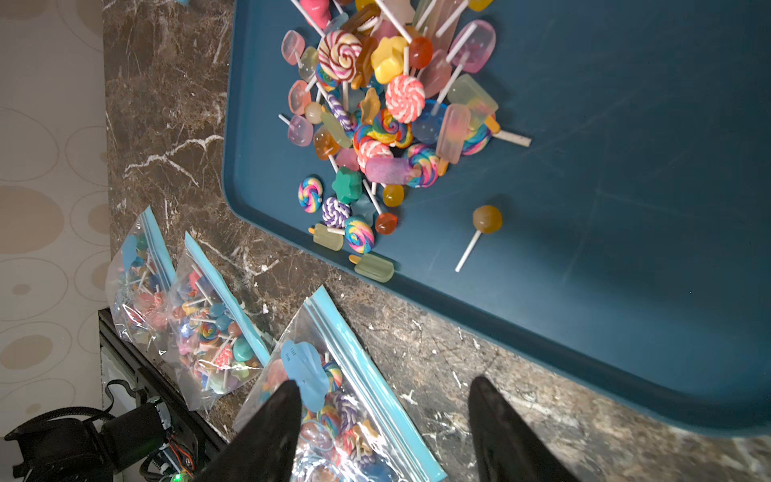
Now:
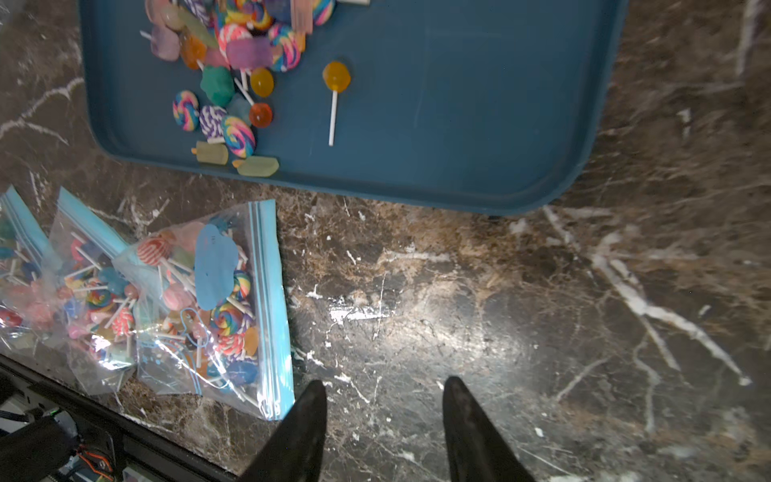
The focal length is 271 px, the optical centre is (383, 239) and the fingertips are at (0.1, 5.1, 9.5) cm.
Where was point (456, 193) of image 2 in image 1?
[603, 361]
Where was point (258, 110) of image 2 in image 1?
[384, 220]
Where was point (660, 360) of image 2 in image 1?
out of view
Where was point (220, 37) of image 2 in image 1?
[360, 149]
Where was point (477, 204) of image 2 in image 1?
[621, 394]
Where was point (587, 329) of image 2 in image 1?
out of view
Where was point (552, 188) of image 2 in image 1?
[739, 426]
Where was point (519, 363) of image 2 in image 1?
out of view
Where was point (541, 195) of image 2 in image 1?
[721, 425]
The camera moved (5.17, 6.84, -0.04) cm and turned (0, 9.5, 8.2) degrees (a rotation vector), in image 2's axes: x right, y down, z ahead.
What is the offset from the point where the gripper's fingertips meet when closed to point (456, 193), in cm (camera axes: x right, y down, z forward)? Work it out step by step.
Match in image 1: (603, 361)
Lens distortion: small
Without the rotation = (603, 361) rotated by (0, -9.5, -8.2) degrees = (550, 321)
Parallax in y = 321 - 193 = 128 px
Pixels from centre = 321 - 239 = 82 px
Depth = (focal length * move down - pixels from centre * move ahead) / parallax = (271 * 6.84 - 82 * (-0.04)) / 128 = (1853.64 - (-3.28)) / 128 = 1856.92 / 128 = 14.5 cm
Right of the camera ≈ 3.9 cm
Down from the camera ≈ -2.3 cm
Offset = (right, down, depth) - fingertips = (3.9, -2.3, 14.5) - (0.1, 5.1, 9.5) = (3.8, -7.4, 5.0) cm
Between the fingers? no
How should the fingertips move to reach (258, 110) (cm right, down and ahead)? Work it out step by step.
Match in image 1: (384, 220)
Lens distortion: small
Without the rotation = (384, 220) rotated by (0, -9.5, -8.2) degrees = (336, 223)
Parallax in y = 223 - 110 = 113 px
Pixels from centre = 223 - 239 = -16 px
Depth = (focal length * move down - pixels from centre * move ahead) / parallax = (271 * 6.84 - (-16) * (-0.04)) / 113 = (1853.64 - 0.64) / 113 = 1853 / 113 = 16.4 cm
Right of the camera ≈ -7.6 cm
Down from the camera ≈ -7.3 cm
Offset = (right, down, depth) - fingertips = (-7.6, -7.3, 16.4) - (0.1, 5.1, 9.5) = (-7.7, -12.4, 6.9) cm
Between the fingers? no
